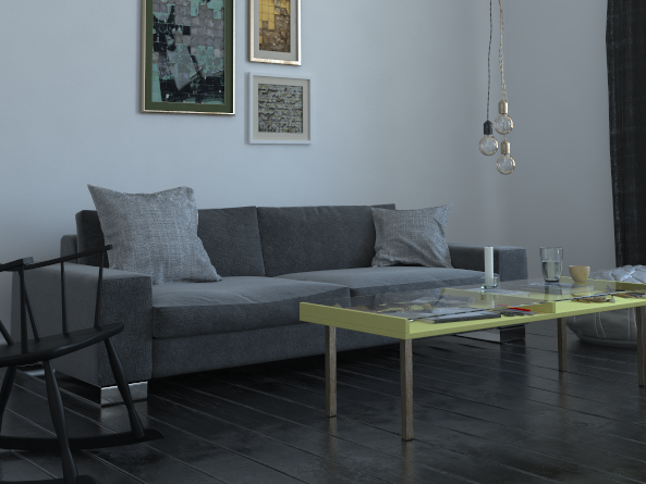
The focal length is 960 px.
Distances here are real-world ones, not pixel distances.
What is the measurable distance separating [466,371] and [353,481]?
1.62 m

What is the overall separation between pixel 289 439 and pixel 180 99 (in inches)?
97.3

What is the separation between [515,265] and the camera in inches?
199

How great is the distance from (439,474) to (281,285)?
169 centimetres

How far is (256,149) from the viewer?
17.9 feet

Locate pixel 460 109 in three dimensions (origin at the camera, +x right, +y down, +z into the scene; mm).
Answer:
(922, -887, 6365)

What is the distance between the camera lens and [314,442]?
10.6 ft

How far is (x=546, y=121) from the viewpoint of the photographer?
6327 mm

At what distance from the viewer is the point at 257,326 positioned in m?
4.16

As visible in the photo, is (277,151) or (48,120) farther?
(277,151)

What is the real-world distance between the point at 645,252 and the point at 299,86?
226 cm

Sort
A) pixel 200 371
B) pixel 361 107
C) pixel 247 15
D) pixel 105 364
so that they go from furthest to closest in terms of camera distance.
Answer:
pixel 361 107, pixel 247 15, pixel 200 371, pixel 105 364

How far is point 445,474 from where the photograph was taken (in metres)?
2.83

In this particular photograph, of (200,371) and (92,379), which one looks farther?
(200,371)

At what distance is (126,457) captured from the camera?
3110mm

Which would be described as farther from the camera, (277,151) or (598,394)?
(277,151)

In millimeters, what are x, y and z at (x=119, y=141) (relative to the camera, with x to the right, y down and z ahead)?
(-1049, -520, 5002)

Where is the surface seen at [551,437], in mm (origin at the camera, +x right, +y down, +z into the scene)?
(745, 631, 3198)

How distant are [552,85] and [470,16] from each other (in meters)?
0.74

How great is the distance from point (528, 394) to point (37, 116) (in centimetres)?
267

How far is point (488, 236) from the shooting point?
6555 mm

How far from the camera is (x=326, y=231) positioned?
5.25 metres

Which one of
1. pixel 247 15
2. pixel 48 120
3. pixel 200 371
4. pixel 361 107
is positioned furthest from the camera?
pixel 361 107
